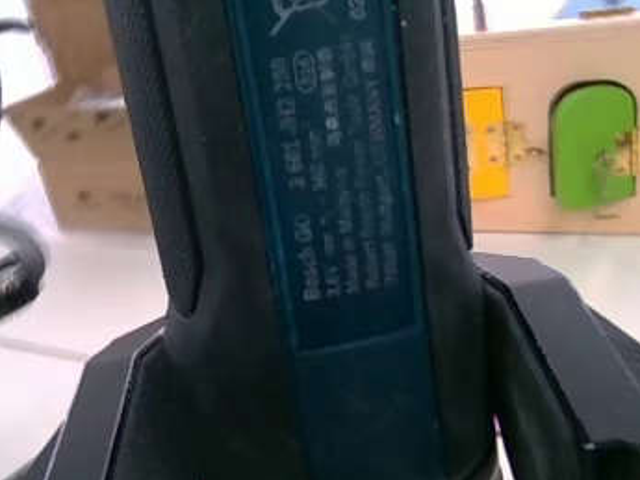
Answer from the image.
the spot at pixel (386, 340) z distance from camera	0.07 meters
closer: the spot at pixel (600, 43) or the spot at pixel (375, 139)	the spot at pixel (375, 139)
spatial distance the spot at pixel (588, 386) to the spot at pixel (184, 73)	0.05 meters
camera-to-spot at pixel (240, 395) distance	0.08 meters
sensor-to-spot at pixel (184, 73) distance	0.07 meters
